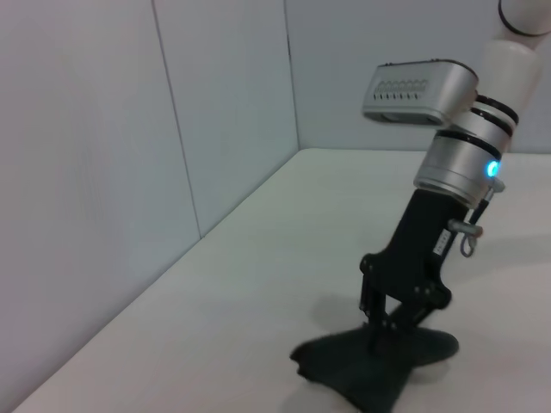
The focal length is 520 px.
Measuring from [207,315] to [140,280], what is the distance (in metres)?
0.113

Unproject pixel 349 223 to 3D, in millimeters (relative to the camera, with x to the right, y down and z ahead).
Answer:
(116, 21, 767)

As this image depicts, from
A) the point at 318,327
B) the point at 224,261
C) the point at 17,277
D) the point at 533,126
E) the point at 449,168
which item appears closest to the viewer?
the point at 449,168

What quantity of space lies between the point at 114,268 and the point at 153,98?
0.212 m

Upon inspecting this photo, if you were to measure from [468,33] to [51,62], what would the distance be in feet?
2.113

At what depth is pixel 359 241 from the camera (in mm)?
715

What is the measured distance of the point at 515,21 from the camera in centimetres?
45.1

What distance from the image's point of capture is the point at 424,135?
96.9 cm

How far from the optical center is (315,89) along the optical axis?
1001mm

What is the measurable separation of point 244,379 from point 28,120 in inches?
12.51

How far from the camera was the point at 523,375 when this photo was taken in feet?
1.544

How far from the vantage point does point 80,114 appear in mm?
546

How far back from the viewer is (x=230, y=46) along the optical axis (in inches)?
31.12

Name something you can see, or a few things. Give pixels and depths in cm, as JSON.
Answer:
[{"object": "grey wall", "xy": [129, 173], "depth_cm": 62.3}, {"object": "rag", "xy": [367, 368], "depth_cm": 43.9}]

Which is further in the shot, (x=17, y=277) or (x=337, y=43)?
(x=337, y=43)

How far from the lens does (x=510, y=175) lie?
33.52 inches

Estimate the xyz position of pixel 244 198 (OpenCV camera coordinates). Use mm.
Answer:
(-43, -18, 886)

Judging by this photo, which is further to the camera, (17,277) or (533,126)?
(533,126)
